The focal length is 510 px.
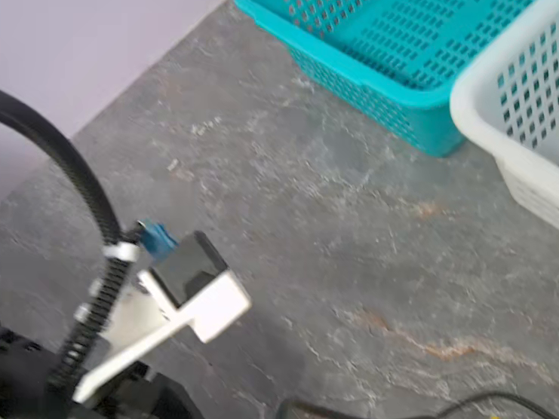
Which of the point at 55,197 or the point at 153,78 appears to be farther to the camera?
the point at 153,78

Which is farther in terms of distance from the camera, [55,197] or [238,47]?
[238,47]

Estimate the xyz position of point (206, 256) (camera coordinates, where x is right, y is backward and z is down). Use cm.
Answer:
(-3.6, -25.2, 2.2)

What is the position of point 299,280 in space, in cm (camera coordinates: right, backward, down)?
(1.6, -41.8, 5.5)

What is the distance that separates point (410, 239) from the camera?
40.5 centimetres

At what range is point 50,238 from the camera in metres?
0.546

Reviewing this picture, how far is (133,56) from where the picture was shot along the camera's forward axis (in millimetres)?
692

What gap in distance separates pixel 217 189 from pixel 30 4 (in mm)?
314

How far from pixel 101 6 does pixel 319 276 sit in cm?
44.6

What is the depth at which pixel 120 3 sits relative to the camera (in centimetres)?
65.2

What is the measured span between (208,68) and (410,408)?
0.436m

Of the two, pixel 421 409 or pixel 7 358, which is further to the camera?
pixel 421 409

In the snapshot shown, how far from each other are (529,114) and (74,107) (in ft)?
1.781

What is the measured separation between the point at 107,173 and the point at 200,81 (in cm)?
14.9

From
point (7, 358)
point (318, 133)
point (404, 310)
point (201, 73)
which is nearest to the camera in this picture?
point (7, 358)

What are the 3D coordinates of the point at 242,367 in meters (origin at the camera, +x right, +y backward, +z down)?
(-0.029, -0.392, 0.116)

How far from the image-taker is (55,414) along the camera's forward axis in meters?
0.230

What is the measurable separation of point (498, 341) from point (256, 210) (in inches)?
9.04

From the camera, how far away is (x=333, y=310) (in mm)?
393

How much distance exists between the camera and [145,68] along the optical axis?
70.8 cm

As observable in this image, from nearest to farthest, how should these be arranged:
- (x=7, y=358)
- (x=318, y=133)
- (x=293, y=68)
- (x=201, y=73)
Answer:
(x=7, y=358) < (x=318, y=133) < (x=293, y=68) < (x=201, y=73)

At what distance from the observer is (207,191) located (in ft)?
1.661

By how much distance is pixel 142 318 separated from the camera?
25.5cm
